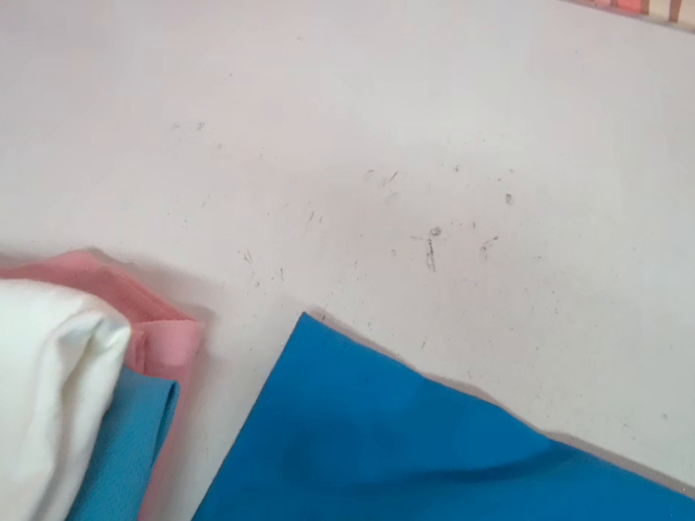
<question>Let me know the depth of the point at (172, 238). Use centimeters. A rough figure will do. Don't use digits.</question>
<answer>Twenty-four centimetres.</answer>
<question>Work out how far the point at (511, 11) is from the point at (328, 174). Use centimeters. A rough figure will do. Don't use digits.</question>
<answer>Seventeen centimetres.</answer>
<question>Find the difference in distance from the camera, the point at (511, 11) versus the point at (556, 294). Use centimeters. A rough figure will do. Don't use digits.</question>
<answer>Eleven centimetres.</answer>
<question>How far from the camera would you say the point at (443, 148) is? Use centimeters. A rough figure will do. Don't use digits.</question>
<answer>Twenty-nine centimetres.</answer>
